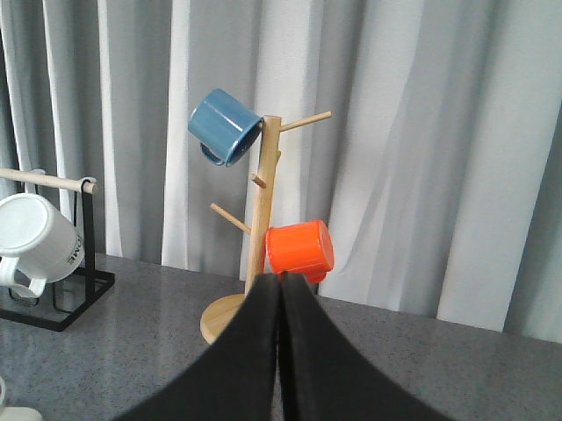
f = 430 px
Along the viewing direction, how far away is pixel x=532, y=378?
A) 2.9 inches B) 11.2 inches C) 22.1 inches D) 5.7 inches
C

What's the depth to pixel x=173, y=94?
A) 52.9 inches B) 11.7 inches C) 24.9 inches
C

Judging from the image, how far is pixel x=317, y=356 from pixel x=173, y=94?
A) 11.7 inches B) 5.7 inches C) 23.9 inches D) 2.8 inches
C

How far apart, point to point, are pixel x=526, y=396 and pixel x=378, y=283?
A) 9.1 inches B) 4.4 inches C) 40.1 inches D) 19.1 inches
A

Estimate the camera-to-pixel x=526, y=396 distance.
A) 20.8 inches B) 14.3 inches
A

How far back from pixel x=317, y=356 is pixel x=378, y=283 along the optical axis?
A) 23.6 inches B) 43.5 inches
A

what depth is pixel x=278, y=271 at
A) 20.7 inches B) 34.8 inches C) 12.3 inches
A

